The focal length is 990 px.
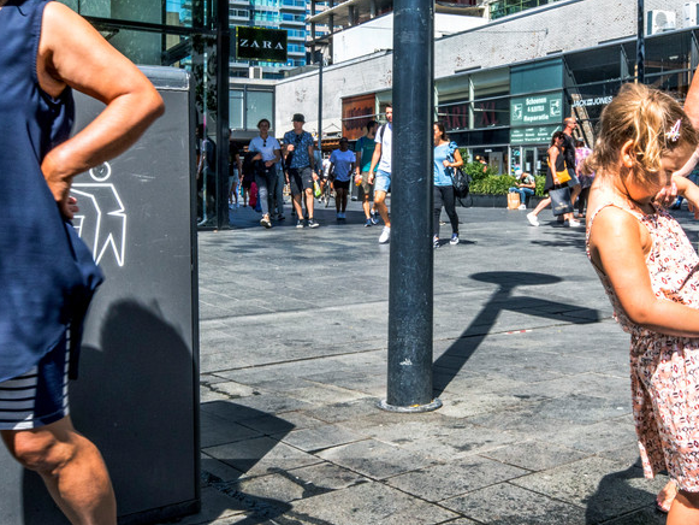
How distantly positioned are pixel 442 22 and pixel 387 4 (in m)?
28.8

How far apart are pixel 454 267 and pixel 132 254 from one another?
8044 millimetres

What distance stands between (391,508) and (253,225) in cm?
1454

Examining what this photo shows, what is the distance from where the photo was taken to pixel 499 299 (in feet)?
27.7

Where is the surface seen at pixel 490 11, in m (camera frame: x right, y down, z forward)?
(6.50, -11.55, 45.02)

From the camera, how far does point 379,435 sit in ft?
14.1

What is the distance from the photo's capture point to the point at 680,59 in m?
33.5

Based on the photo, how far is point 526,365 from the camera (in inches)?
227

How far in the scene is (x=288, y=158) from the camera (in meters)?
17.3

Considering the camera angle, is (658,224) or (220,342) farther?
(220,342)

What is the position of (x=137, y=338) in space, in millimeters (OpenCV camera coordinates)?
(-647, 235, 3081)

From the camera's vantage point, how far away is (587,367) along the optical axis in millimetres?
5649

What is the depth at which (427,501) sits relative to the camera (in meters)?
3.40

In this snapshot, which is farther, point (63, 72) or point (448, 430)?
point (448, 430)

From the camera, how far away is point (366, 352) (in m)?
6.29

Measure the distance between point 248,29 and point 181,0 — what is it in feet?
3.99

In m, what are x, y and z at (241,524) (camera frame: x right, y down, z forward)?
(-0.35, 0.85, 3.24)

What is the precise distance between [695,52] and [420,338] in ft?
102

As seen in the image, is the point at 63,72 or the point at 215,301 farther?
the point at 215,301

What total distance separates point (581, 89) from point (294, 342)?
33.7m

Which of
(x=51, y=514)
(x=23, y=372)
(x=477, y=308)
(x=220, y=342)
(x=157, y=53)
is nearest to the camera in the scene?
(x=23, y=372)

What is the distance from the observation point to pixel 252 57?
52.8ft

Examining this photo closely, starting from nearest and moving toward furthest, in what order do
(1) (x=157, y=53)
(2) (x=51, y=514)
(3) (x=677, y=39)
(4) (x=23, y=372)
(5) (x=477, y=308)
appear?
(4) (x=23, y=372), (2) (x=51, y=514), (5) (x=477, y=308), (1) (x=157, y=53), (3) (x=677, y=39)
